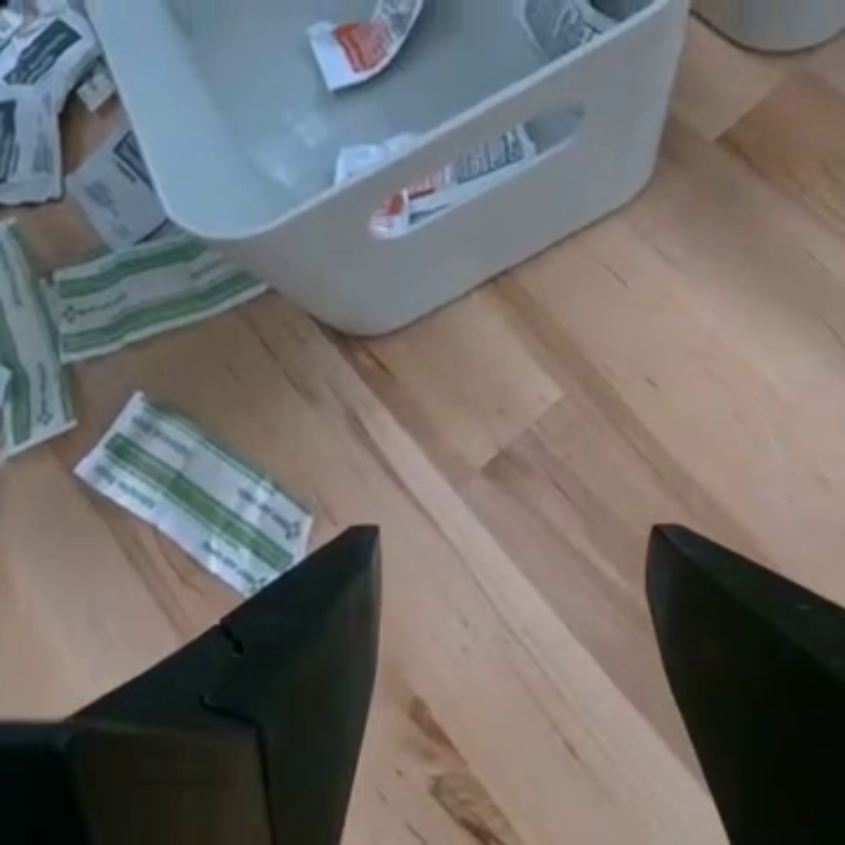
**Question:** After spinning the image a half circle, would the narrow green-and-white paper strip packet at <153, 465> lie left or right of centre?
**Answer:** Right.

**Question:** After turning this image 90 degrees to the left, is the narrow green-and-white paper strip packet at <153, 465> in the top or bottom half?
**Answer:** Bottom.

